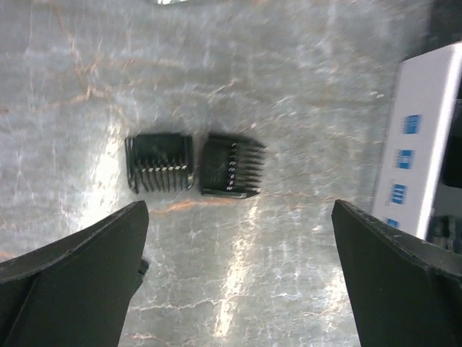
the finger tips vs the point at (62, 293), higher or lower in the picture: higher
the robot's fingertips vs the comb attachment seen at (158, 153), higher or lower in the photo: lower
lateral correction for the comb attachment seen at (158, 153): left
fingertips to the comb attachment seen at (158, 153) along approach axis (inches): 3.1
